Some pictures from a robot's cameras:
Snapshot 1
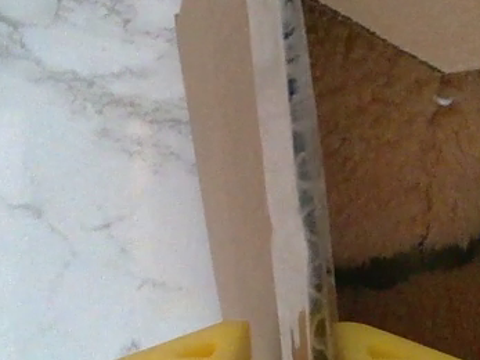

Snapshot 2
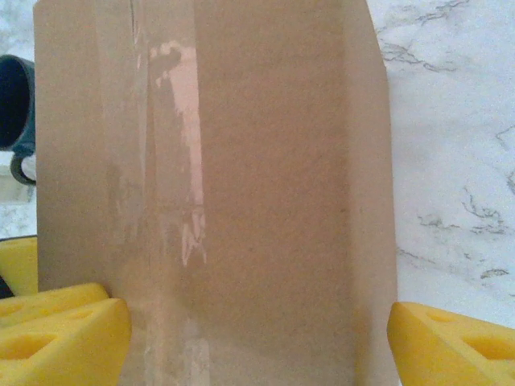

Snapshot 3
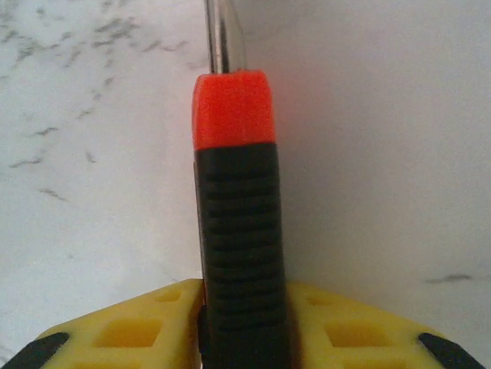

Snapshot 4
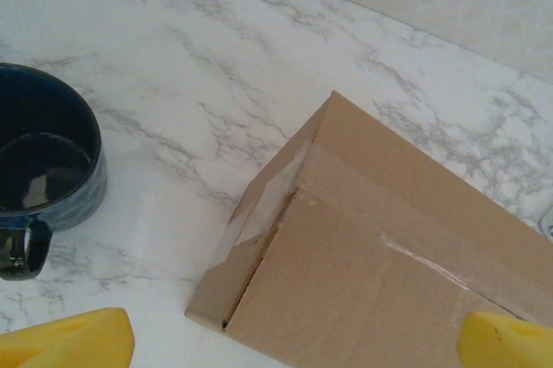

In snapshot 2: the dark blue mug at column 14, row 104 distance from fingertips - 37.7 cm.
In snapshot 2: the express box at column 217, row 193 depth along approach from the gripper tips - 1.4 cm.
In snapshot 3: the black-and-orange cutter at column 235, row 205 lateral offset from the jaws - Left: 0.2 cm.
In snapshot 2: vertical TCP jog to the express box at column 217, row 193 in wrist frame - Up: 3.4 cm.
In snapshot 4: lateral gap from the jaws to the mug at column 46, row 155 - Left: 19.2 cm.
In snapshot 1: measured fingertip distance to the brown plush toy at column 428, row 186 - 10.2 cm.
